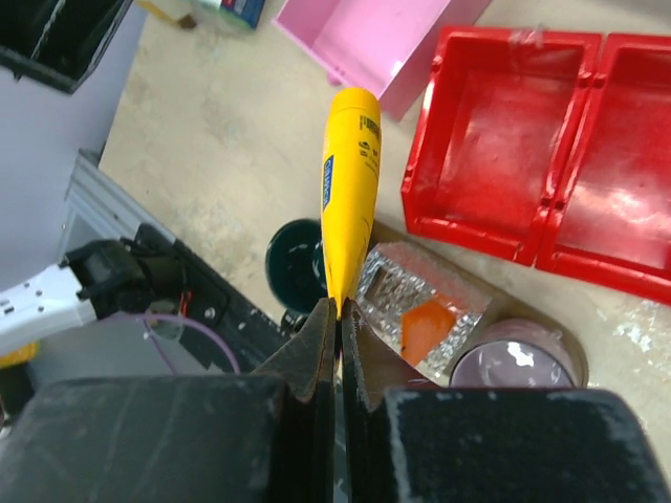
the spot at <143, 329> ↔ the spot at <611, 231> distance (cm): 63.0
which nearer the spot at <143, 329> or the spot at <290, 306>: spot at <290, 306>
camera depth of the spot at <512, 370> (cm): 30.6
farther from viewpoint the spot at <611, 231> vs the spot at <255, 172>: spot at <255, 172>
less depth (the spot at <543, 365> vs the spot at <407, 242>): spot at <543, 365>
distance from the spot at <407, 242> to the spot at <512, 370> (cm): 16.4
